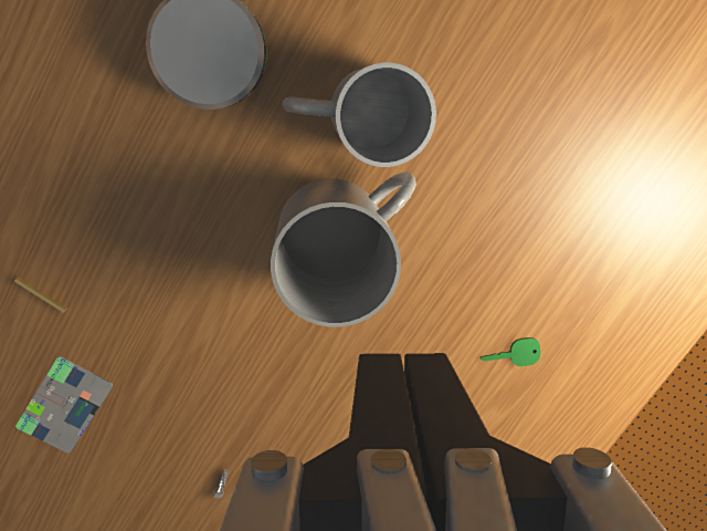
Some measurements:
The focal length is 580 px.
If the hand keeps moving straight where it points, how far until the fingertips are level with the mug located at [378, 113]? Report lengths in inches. 15.3 inches
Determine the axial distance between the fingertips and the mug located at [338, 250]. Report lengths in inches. 15.3 inches
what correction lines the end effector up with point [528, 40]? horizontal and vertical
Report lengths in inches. Right by 5.3 inches and up by 3.9 inches
